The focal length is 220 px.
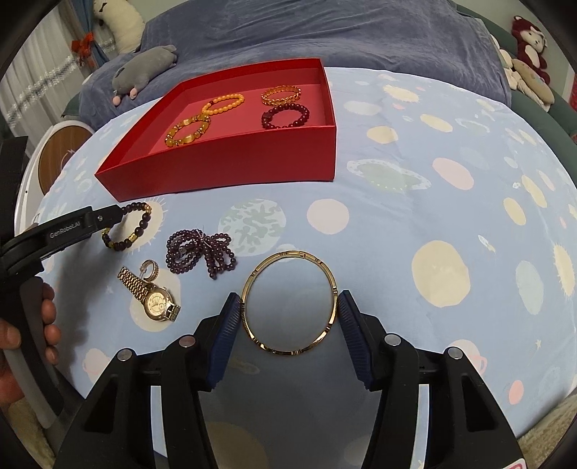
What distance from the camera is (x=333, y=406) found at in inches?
3.64

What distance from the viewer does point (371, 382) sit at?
59mm

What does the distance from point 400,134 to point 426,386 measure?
0.231 m

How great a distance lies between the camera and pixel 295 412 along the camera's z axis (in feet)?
0.304

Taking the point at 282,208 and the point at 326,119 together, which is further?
the point at 326,119

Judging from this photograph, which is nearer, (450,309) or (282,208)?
(450,309)

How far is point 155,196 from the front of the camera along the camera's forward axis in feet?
0.636

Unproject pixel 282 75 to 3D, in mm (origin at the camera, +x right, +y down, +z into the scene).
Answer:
(-12, -260, 276)

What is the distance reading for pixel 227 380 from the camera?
0.345ft

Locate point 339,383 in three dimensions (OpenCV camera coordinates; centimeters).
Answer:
(2.6, 7.4, 9.9)

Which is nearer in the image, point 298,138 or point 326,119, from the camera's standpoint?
point 298,138

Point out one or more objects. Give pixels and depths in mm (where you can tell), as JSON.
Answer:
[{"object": "red box", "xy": [231, 159], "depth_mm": 155}, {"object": "gold bangle", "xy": [252, 285]}]

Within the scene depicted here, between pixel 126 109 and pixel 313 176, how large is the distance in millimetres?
1173

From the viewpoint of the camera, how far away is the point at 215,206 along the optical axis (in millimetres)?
173

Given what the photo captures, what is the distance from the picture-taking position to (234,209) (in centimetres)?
16.7

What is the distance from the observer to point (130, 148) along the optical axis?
8.09 inches

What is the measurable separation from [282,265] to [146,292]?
3.87 inches

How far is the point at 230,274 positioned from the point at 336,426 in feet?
0.367
